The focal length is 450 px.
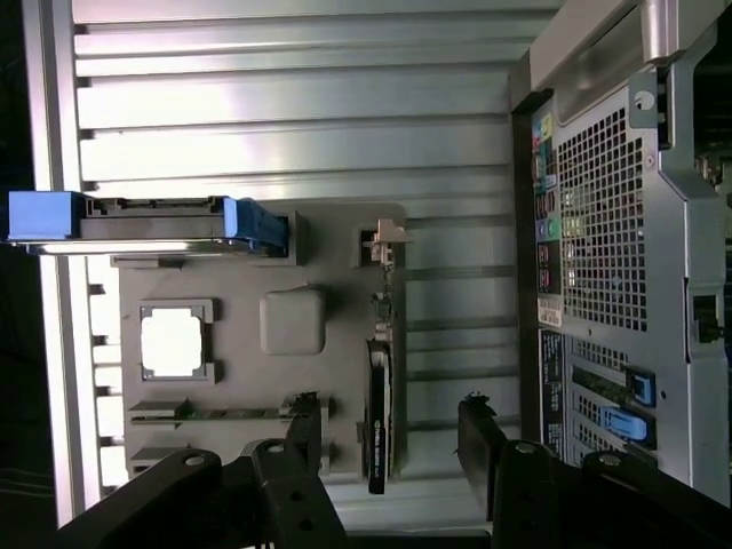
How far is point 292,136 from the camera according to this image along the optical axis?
34.7 cm

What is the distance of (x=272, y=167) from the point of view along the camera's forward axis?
34.8 centimetres

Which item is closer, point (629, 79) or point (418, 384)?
point (629, 79)

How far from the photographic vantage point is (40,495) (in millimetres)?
1223

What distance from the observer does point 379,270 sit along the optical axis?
346 mm

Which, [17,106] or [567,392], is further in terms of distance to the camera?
[17,106]

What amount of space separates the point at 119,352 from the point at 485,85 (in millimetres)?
352

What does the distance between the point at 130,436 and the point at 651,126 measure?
390 millimetres

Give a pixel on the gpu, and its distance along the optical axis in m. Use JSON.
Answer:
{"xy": [380, 403], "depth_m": 0.272}

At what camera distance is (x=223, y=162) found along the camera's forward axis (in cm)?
34.8

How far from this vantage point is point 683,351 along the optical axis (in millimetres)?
187

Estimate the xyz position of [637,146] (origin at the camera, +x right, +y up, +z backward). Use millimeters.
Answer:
(131, 64, -214)

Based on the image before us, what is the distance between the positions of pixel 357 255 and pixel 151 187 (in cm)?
17.6

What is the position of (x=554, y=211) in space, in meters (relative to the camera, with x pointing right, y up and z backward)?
(0.128, 0.047, -0.304)

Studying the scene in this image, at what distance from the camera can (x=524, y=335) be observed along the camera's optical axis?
33.8 cm

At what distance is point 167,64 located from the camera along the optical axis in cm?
34.6

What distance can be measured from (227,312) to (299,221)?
0.092m

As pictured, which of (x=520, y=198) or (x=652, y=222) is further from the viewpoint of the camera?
(x=520, y=198)
